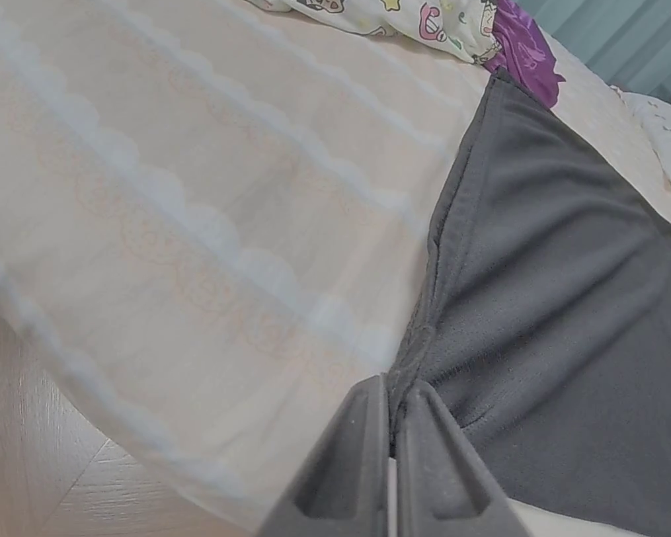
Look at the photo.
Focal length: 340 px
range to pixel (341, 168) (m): 0.180
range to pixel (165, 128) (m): 0.147
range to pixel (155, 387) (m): 0.113
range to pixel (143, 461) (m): 0.118
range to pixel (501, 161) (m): 0.214
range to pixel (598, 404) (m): 0.156
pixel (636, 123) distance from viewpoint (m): 0.719
